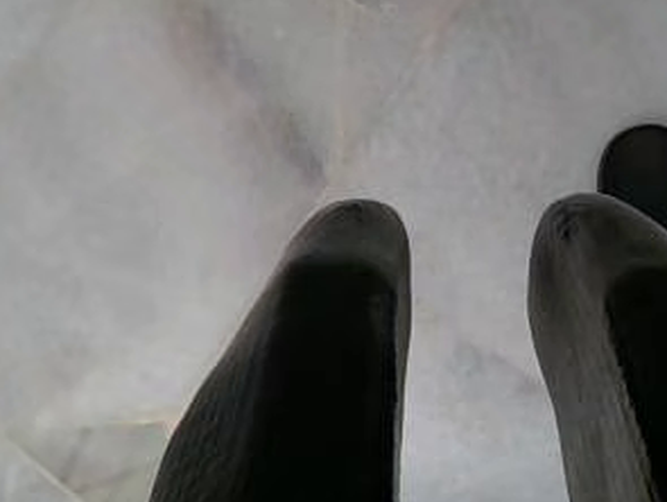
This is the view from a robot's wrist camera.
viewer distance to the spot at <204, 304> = 29.3 in.
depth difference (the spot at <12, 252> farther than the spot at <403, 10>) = 5.3 in.
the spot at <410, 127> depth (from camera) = 26.6 in.
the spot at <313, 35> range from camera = 27.3 in.
